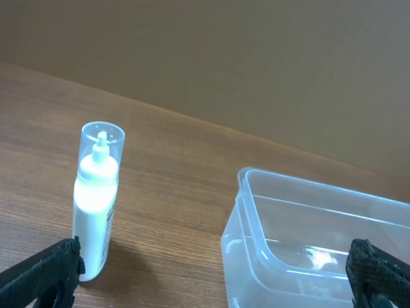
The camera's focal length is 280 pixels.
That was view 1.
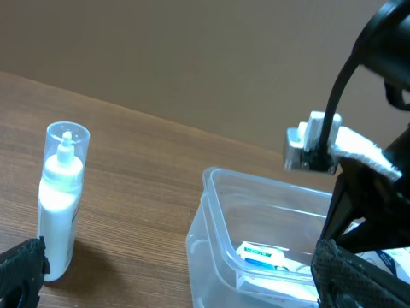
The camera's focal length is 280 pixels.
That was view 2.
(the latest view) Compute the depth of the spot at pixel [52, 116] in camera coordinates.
about 0.449 m

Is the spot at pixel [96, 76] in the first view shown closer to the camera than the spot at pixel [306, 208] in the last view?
no

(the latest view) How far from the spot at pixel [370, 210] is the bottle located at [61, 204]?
about 0.234 m

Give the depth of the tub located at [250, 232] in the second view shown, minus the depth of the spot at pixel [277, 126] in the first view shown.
-0.259 m

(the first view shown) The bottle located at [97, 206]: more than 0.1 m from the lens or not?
yes

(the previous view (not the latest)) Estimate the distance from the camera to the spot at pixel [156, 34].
about 0.523 m

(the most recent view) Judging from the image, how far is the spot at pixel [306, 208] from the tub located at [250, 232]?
about 0.077 m

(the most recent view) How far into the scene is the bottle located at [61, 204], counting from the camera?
about 0.189 m

